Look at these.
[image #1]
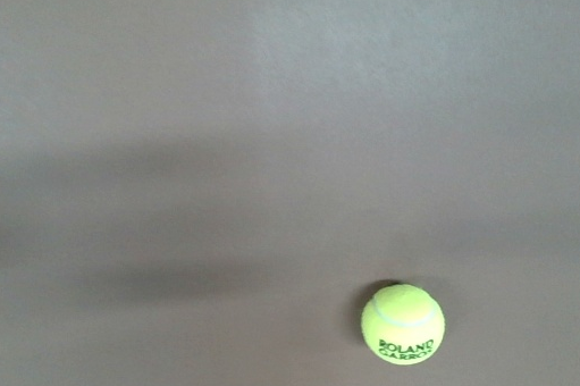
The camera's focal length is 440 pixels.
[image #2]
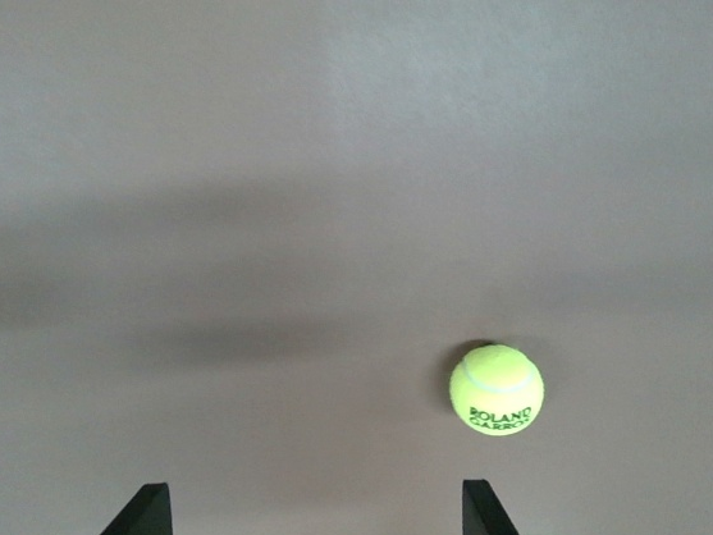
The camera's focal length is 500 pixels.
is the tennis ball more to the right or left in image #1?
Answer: right
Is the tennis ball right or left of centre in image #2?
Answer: right
